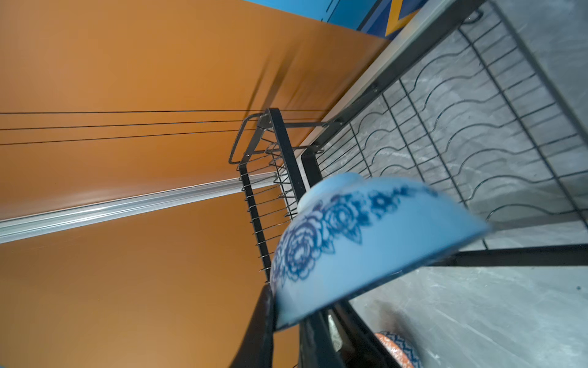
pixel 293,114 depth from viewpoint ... 52.7 centimeters
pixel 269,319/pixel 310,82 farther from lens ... pixel 310,82
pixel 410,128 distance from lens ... 35.8 centimeters
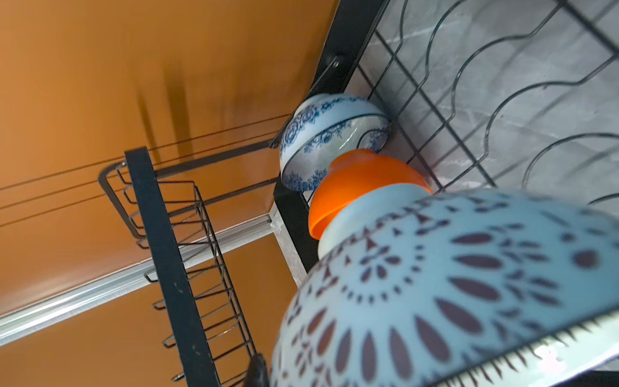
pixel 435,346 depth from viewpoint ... 5.3 centimeters
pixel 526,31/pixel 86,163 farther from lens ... pixel 86,163
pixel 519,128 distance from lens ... 22.6 centimeters
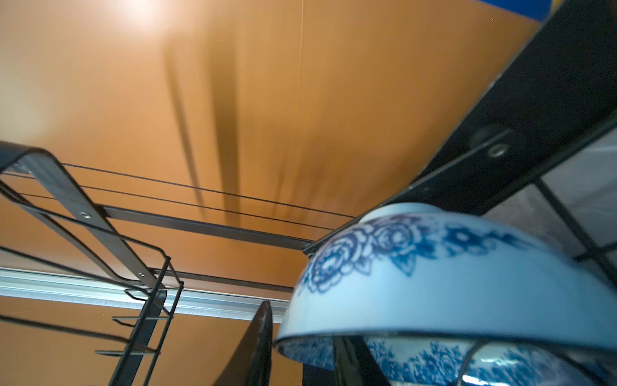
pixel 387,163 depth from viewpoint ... 20.1 centimeters
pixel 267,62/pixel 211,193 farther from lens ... pixel 211,193
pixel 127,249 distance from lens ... 15.9 centimeters
